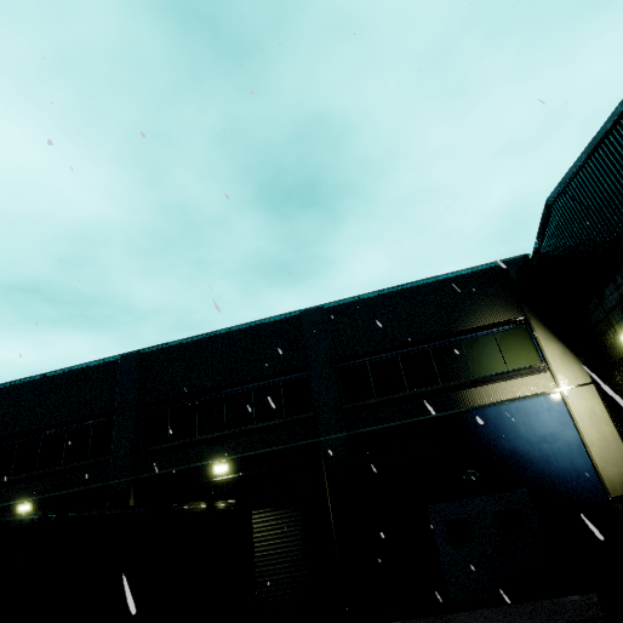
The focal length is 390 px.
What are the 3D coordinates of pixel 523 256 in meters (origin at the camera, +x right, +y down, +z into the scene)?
(7.99, -2.07, 14.28)

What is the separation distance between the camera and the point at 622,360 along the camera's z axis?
10646 millimetres

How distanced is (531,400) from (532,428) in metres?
0.88

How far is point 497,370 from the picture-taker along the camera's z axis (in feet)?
43.3

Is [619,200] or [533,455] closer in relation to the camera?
[619,200]

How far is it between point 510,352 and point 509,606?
7295mm

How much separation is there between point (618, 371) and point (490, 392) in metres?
3.58

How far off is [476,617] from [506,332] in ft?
27.6

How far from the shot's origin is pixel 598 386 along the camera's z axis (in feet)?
40.2

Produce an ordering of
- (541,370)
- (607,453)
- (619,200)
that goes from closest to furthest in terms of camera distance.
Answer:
(619,200) < (607,453) < (541,370)

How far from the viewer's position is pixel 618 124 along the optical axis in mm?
8568

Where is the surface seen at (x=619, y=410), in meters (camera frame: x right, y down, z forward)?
(9.27, 2.96, 11.38)

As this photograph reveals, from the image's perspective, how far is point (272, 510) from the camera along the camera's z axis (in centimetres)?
1326

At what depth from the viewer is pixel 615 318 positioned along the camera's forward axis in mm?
10729

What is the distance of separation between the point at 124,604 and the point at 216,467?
7020 millimetres

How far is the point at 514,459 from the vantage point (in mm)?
11887

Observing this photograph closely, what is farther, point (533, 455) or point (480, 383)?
point (480, 383)

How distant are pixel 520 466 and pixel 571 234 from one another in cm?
726

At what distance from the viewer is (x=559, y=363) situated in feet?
41.0

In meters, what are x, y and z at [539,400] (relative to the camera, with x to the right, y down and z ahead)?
(7.44, 2.88, 12.38)

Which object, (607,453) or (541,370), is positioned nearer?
(607,453)

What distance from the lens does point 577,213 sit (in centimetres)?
1100

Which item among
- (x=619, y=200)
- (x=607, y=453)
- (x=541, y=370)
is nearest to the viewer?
(x=619, y=200)
